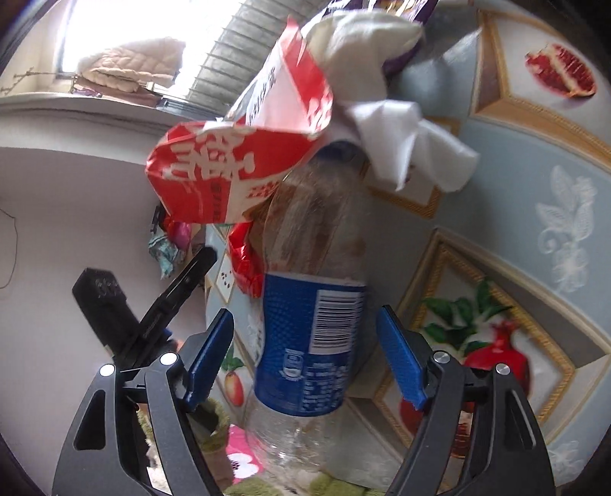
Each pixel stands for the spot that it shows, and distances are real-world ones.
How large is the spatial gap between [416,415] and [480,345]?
52mm

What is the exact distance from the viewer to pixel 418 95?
0.376 feet

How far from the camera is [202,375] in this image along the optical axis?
0.243 feet

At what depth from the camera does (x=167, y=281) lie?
1.405m

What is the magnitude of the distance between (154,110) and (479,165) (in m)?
1.382

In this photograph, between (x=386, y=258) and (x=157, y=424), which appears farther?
(x=386, y=258)

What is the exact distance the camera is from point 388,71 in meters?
0.127

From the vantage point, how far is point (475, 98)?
0.275 ft

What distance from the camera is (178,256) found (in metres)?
1.200

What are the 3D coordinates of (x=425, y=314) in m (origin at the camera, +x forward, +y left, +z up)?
(0.106, -0.062, -0.032)

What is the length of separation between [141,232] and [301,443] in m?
1.615

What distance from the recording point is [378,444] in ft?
0.345

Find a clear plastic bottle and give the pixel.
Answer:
[309,305]

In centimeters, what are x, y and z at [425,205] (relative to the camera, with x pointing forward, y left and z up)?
(11.2, -6.6, 2.5)

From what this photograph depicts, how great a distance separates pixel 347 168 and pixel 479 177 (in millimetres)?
92

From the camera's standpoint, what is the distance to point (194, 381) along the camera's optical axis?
68 millimetres

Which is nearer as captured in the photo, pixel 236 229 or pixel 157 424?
pixel 157 424

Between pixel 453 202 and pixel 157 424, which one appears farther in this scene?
pixel 453 202

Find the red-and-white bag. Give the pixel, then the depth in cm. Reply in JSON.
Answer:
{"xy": [229, 164], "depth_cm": 9.6}
